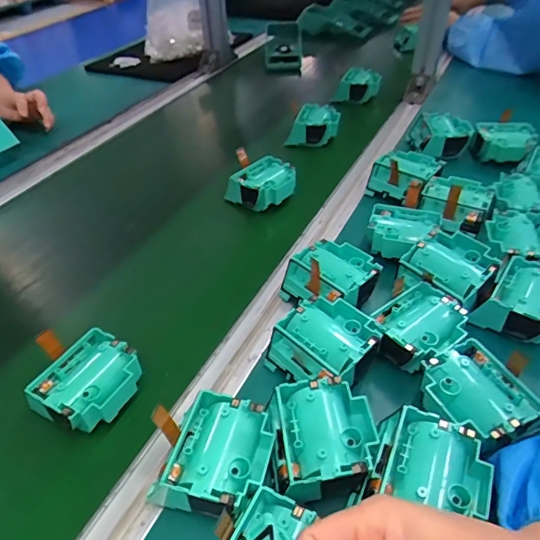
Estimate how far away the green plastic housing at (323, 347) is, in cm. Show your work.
Edges: (269, 342), (380, 341)
True size ~ 9.6 cm
Size in pixels = sqrt((380 - 269)**2 + (342 - 341)**2) = 111 px
Focal length ~ 460 px
Depth = focal length * true size / size in pixels = 460 * 9.6 / 111 = 39.8 cm
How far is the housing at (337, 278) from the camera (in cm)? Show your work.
Edges: (284, 274), (379, 274)
True size ~ 9.5 cm
Size in pixels = 379 - 284 = 95 px
Depth = focal length * true size / size in pixels = 460 * 9.5 / 95 = 46.0 cm
